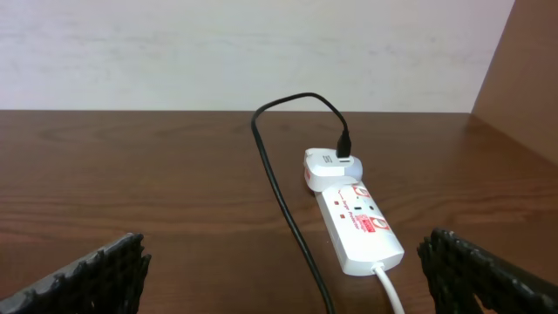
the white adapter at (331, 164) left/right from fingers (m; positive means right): 0.067
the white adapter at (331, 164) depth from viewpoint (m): 0.350
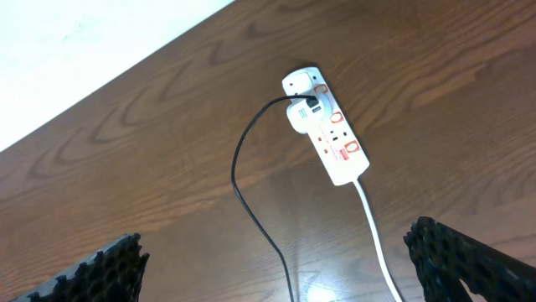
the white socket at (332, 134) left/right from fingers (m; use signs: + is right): 0.106
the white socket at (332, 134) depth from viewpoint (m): 0.442
